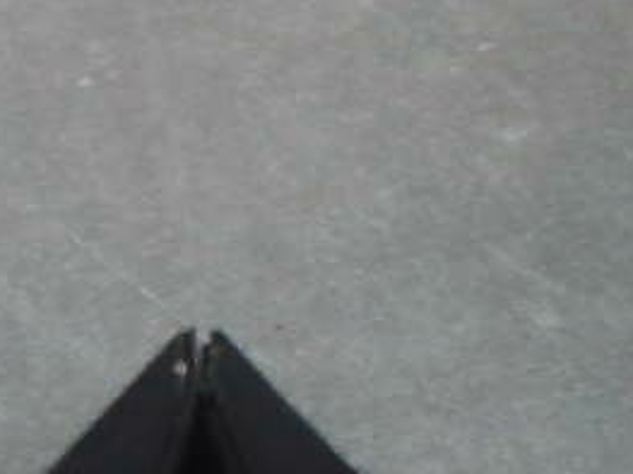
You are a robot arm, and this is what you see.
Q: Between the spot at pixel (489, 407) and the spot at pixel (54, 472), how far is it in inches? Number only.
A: 7.0
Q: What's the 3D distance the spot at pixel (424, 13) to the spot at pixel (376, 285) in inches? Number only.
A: 5.7
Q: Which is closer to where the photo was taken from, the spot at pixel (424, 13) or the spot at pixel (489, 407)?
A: spot at pixel (489, 407)
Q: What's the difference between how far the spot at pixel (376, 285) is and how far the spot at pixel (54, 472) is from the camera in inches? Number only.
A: 7.8
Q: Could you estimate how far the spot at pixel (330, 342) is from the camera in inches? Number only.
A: 10.9
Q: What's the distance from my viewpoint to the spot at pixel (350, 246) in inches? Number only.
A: 11.9
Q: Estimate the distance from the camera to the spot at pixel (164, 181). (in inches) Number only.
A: 12.9
